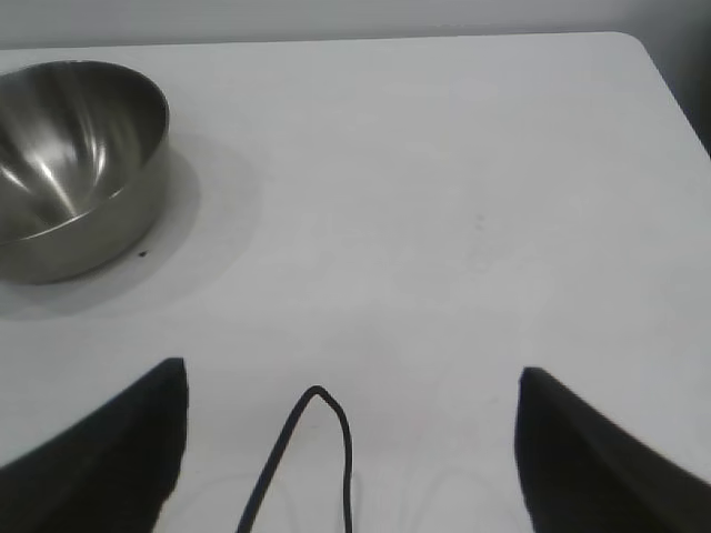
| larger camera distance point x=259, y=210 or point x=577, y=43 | point x=577, y=43 |
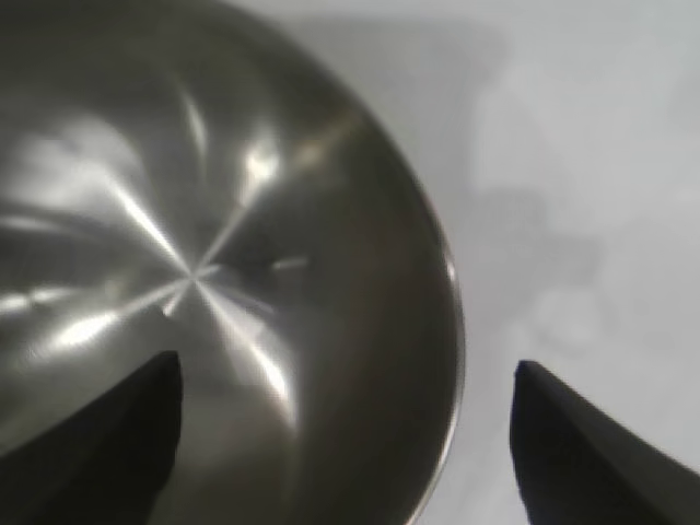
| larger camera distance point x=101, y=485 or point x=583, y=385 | point x=583, y=385 |
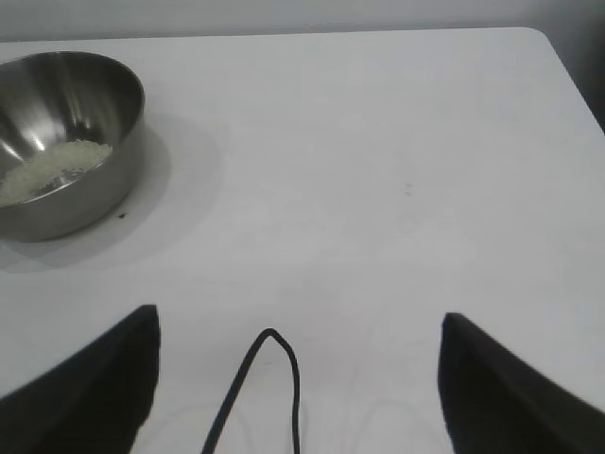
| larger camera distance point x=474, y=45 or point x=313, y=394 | point x=474, y=45 |
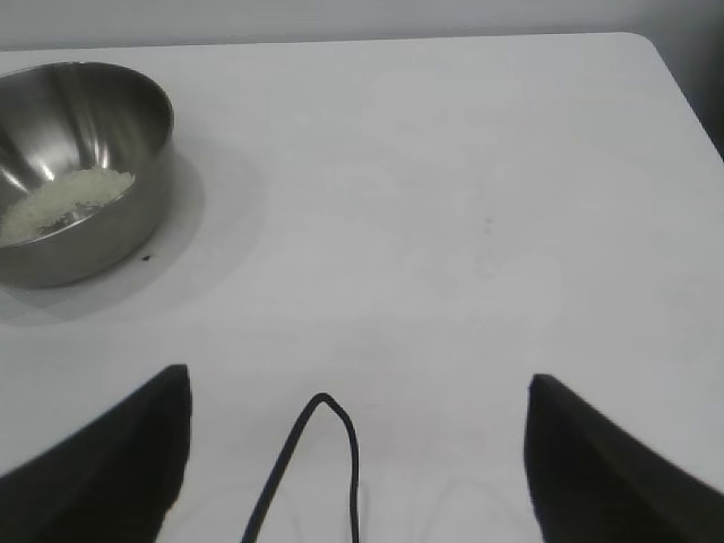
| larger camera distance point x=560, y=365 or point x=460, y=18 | point x=460, y=18 |
